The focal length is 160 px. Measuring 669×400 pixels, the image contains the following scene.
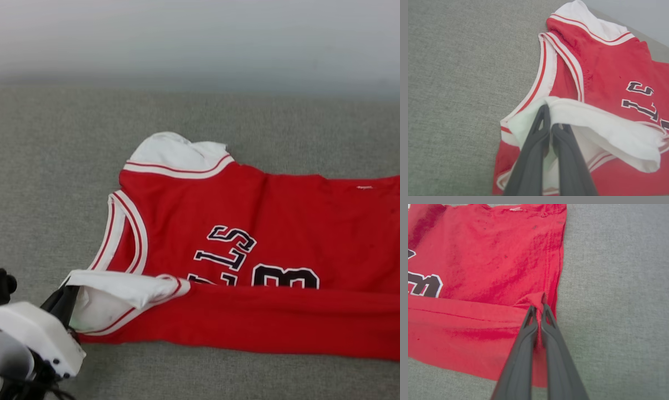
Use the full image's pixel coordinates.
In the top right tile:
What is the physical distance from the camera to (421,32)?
0.19 m

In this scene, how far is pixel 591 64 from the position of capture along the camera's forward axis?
22.3cm

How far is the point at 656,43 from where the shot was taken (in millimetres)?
377

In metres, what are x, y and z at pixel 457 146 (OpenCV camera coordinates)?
(-0.070, 0.041, 0.144)

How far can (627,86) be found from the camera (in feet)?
0.74

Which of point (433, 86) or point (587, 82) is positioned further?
point (587, 82)

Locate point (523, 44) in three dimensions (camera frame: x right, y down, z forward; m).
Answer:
(-0.021, -0.074, 0.220)

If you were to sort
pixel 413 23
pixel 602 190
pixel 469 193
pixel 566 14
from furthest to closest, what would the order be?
1. pixel 566 14
2. pixel 413 23
3. pixel 602 190
4. pixel 469 193

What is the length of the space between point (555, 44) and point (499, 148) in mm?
155

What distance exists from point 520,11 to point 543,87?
14.6cm

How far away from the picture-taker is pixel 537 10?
0.892 feet

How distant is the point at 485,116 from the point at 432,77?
65 millimetres

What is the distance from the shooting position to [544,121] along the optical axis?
0.288 ft

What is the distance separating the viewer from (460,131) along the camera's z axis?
0.491 ft

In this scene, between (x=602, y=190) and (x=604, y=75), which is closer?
(x=602, y=190)

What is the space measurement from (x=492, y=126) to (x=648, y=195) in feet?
0.67

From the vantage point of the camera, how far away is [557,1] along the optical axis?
0.32 meters

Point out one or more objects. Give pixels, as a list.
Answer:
- white sleeve [609,131]
